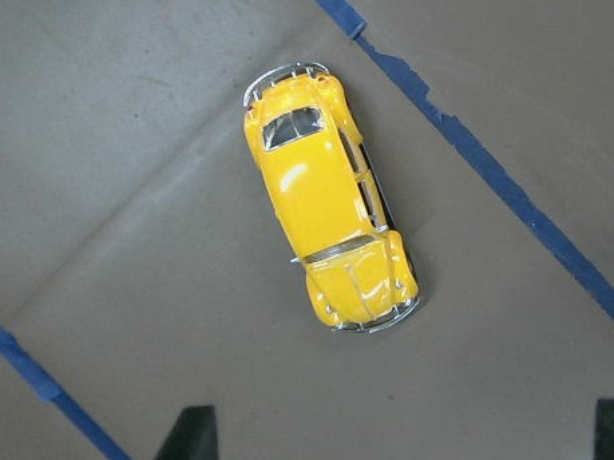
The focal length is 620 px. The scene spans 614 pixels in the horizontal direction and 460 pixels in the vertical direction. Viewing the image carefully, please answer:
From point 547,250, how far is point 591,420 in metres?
0.087

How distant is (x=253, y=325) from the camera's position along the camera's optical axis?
315 mm

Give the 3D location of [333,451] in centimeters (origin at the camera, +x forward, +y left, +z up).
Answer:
(32.1, -1.4, -11.1)

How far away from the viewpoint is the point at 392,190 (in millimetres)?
291

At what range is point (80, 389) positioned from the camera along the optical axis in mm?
338

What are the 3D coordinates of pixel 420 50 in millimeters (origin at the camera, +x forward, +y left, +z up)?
(275, -51, 82)

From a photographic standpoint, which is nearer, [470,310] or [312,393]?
[470,310]

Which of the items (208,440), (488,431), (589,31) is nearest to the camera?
(208,440)

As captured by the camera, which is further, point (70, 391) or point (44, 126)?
point (70, 391)

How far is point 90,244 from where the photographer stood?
0.321m

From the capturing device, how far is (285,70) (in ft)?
0.939

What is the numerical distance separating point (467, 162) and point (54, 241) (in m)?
0.208

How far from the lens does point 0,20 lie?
1.003 feet

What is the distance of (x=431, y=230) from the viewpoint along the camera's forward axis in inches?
11.46

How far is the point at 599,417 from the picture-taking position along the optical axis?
0.140 m

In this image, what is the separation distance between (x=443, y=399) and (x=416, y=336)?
3.4cm

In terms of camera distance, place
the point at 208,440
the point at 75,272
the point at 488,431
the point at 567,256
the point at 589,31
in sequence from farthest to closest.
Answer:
the point at 75,272
the point at 488,431
the point at 567,256
the point at 589,31
the point at 208,440

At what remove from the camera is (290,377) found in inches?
12.49

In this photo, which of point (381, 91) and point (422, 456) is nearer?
point (381, 91)

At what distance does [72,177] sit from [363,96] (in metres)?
0.148

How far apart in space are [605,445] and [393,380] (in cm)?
17.4

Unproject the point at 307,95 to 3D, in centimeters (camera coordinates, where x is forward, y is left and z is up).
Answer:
(26.2, 0.0, 5.7)

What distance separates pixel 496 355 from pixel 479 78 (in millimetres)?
132
